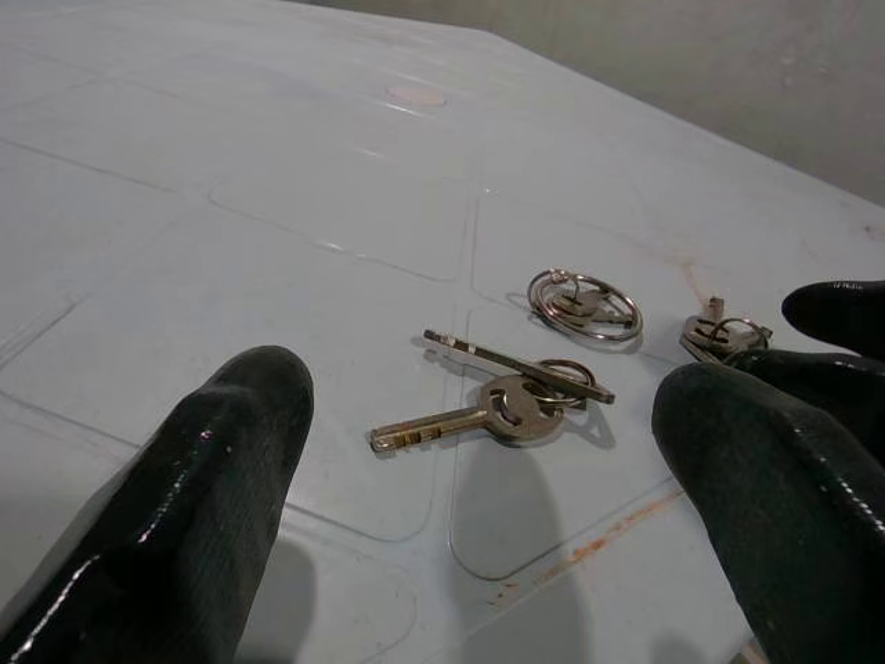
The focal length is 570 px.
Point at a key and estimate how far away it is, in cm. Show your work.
Pixel: (555, 379)
Endpoints: (427, 339), (613, 398)
Apparent span = √((613 − 427)² + (398 − 339)²) = 195 px
Physical span ≈ 5.9 cm
Distance = focal length × physical span / apparent span = 570 × 5.9 / 195 = 17.2 cm
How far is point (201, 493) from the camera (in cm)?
6.2
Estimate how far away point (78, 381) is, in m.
0.139
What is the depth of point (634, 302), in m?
0.239
